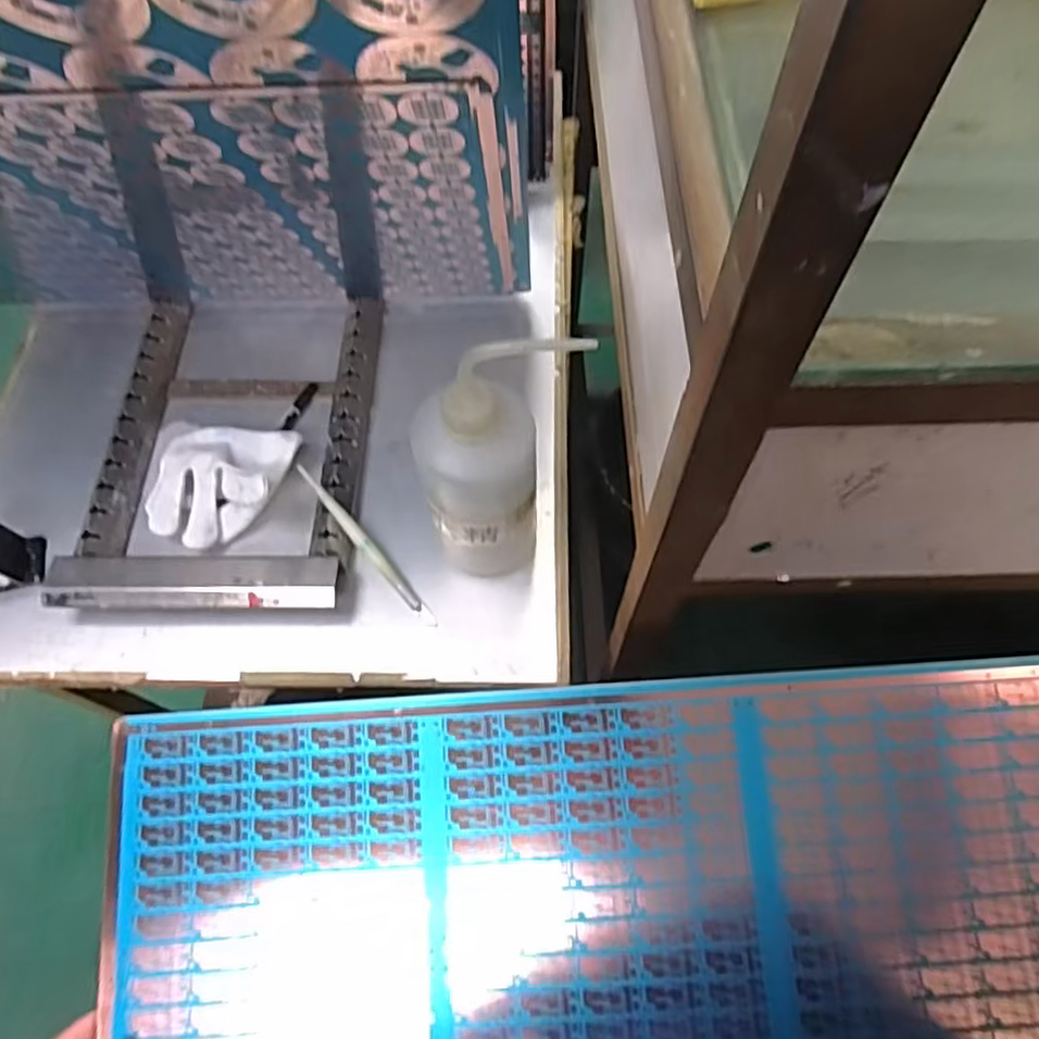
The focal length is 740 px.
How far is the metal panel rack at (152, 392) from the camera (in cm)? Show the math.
Endpoints: (52, 561), (351, 559)
Actual span ~ 22.9 cm
Span in the image = sqrt((351 - 52)**2 + (561 - 559)**2) = 299 px
Distance from the camera = focal length * actual span / span in the image = 740 * 22.9 / 299 = 56.7 cm
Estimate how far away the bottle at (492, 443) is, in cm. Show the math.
Endpoints: (535, 337), (462, 572)
Actual span ~ 15.2 cm
Span in the image = sqrt((535 - 462)**2 + (572 - 337)**2) = 246 px
Distance from the camera = focal length * actual span / span in the image = 740 * 15.2 / 246 = 45.7 cm
